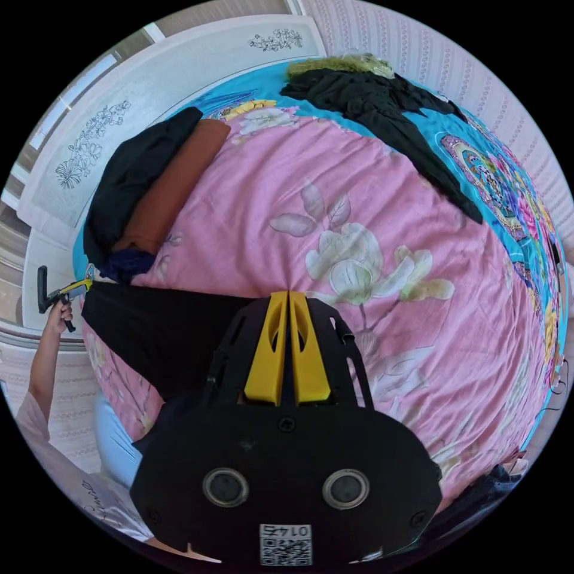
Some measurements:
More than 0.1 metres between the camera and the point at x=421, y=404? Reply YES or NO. YES
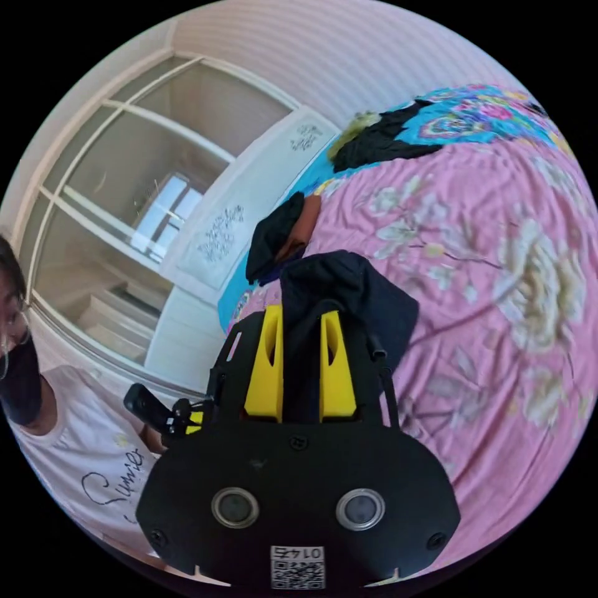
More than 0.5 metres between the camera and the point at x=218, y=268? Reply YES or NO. YES
